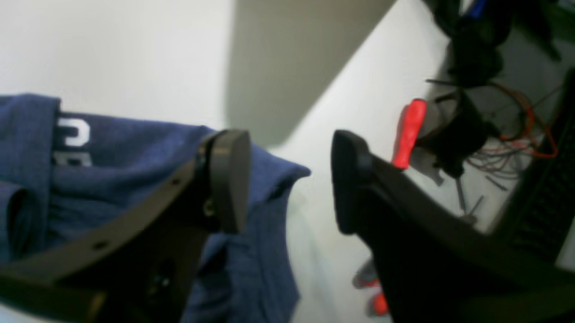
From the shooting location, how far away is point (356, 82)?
19.3 centimetres

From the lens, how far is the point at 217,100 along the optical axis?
19.7 cm

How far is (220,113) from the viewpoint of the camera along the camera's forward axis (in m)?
0.196

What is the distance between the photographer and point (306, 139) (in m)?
0.189

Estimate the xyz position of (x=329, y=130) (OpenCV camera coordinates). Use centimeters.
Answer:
(3.3, -2.5, 18.9)

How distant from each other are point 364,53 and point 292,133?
87 mm

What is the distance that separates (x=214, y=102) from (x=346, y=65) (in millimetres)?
110

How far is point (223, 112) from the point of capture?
196mm

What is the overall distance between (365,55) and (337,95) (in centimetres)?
3.9

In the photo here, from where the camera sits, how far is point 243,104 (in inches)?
7.65

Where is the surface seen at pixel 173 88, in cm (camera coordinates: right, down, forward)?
(-9.7, -6.2, 20.5)

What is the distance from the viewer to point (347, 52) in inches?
7.53

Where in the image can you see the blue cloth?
(135,152)

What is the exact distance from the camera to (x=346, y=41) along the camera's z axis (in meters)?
0.191
